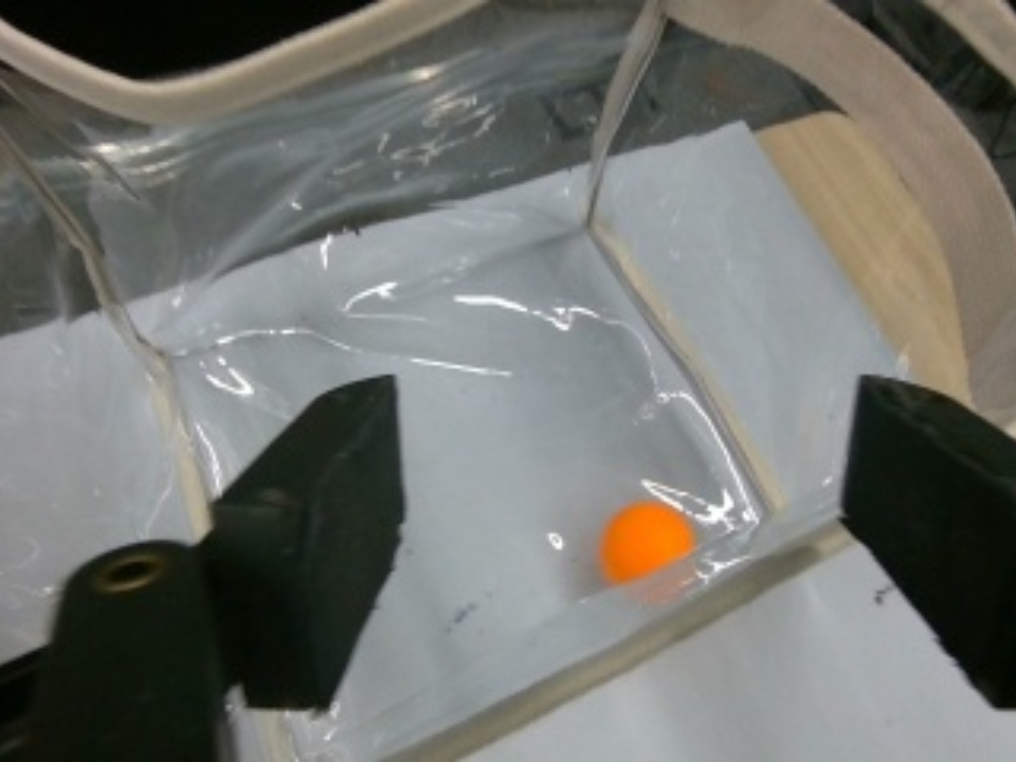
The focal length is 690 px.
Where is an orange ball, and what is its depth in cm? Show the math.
Position in the image: (649, 541)
Edges: (602, 558), (682, 518)
Apparent span = √((682 - 602)² + (558 - 518)²) = 89 px
True span ≈ 4.1 cm
Depth = focal length × true span / apparent span = 690 × 4.1 / 89 = 31.8 cm
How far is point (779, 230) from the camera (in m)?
0.401
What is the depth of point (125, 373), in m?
0.320
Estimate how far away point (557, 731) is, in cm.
28.7
